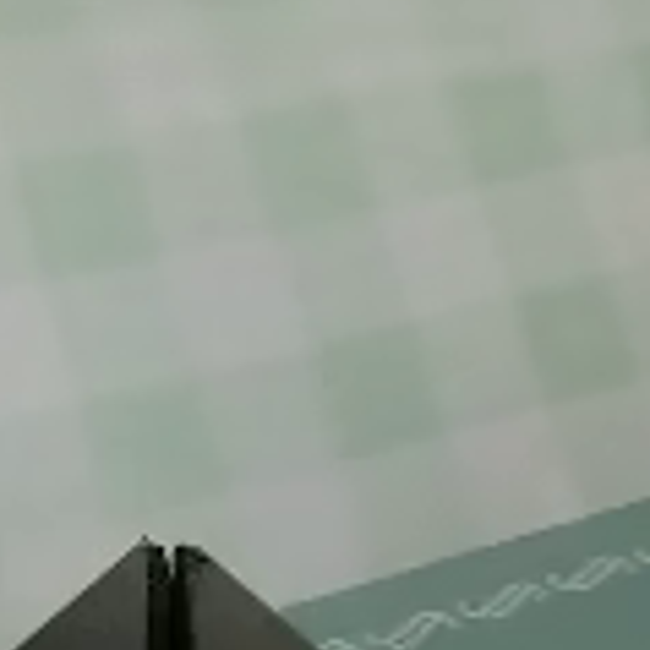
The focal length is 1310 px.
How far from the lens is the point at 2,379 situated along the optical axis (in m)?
0.387

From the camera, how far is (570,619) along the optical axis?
1.443ft

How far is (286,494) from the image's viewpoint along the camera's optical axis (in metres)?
0.412

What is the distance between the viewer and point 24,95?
0.409 metres

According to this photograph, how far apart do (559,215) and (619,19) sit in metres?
0.081

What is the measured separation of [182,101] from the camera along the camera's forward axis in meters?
0.428

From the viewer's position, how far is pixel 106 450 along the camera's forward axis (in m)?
0.394

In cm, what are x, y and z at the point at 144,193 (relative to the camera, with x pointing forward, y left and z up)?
(41.6, 5.7, 4.2)

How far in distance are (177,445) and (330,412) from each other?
0.052 metres

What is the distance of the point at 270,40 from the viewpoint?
0.445 metres

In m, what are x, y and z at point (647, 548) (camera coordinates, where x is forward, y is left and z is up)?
(0.456, -0.109, -0.076)

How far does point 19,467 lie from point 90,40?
0.458ft

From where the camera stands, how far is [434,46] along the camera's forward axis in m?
0.467

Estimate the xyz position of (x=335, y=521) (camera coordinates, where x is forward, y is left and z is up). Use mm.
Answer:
(417, -4, -62)

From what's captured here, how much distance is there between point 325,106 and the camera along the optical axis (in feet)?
1.464

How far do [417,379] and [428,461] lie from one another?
2.7cm

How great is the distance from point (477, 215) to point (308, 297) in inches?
2.76

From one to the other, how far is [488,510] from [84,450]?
13.6 centimetres
